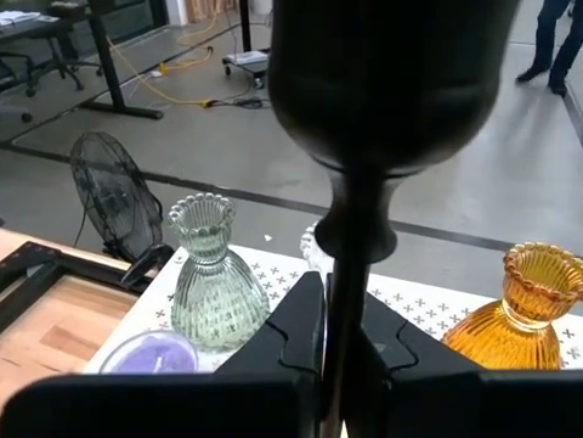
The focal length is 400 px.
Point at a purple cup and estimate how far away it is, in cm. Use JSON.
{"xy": [158, 352], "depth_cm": 21.7}
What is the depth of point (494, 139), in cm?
255.4
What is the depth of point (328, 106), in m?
0.061
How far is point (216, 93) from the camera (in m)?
3.219
